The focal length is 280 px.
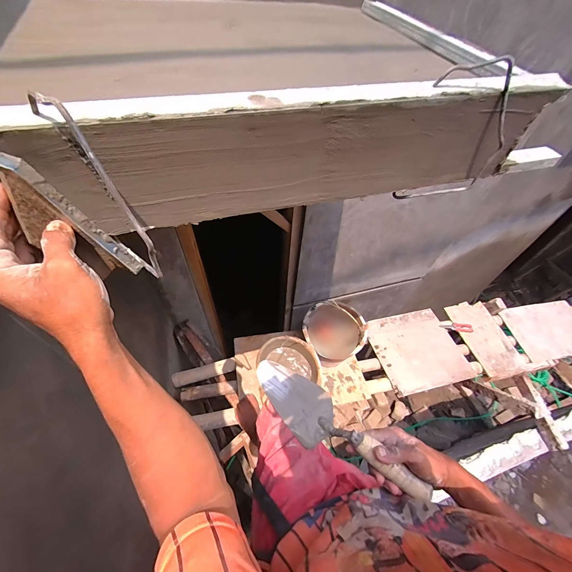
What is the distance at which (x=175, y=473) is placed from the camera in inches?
10.77

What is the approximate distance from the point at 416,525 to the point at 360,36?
0.741 meters

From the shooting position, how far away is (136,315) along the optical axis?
37.17 inches

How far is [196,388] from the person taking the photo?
120.8cm

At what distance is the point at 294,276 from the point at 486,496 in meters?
1.147

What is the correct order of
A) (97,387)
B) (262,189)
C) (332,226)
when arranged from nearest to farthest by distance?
(97,387), (262,189), (332,226)

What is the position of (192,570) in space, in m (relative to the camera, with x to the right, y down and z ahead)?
(-0.073, 0.221, 0.218)

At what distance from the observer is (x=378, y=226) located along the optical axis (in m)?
1.270

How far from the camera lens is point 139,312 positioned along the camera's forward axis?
967mm

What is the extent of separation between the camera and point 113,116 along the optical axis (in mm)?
248

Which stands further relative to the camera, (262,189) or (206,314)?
(206,314)

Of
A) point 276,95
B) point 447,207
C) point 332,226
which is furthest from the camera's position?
point 447,207

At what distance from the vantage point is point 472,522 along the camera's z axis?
0.980 feet

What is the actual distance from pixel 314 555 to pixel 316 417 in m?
0.174

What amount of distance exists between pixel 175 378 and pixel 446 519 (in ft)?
3.852

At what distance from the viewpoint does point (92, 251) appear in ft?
0.932

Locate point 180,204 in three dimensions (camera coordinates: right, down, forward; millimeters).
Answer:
(-128, -99, 339)

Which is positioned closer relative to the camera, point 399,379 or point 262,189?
point 262,189

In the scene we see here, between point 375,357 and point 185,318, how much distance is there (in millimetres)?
998

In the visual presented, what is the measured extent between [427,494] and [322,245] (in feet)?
3.362

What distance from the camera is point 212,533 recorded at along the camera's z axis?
24.6 cm

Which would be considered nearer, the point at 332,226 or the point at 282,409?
the point at 282,409

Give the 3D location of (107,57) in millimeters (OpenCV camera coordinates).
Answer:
(-251, -321, 393)
